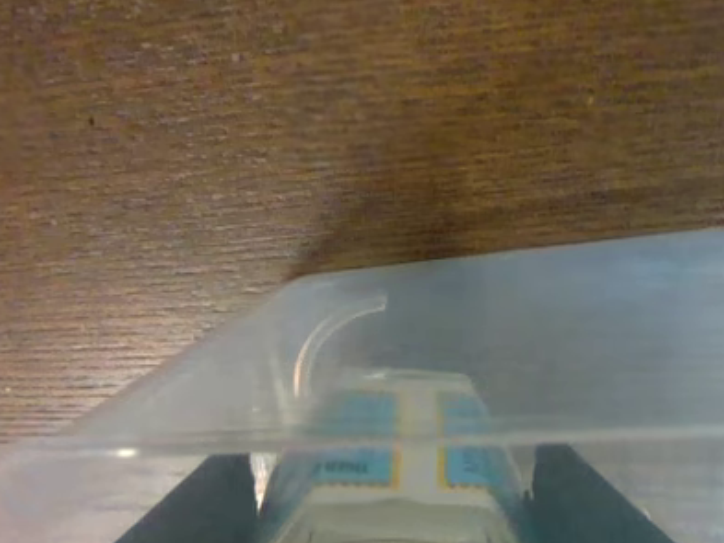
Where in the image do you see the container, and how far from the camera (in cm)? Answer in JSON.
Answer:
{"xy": [677, 319], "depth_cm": 9.9}

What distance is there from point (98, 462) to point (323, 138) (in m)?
0.099

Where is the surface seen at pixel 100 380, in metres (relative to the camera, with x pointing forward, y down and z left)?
(0.143, 0.025, 0.061)

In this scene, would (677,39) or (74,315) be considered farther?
(74,315)

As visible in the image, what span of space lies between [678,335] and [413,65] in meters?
0.066

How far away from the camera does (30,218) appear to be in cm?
13.6

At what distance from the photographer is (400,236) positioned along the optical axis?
0.369 ft

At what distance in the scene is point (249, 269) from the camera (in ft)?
0.406

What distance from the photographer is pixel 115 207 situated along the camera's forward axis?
12.9cm

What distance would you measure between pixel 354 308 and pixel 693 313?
0.061 meters

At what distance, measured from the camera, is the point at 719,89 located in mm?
90

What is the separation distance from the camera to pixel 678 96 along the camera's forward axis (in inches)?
3.64

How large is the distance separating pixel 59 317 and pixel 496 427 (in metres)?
0.101

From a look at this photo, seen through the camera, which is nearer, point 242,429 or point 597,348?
point 597,348

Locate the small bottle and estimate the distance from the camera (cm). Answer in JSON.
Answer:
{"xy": [371, 468], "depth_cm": 7.7}

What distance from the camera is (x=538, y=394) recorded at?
0.111m

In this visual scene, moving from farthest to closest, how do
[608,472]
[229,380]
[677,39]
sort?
[229,380] → [608,472] → [677,39]

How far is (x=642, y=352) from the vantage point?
4.04 inches

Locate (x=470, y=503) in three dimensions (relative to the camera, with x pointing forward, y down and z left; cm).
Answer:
(7.3, 2.9, -1.3)
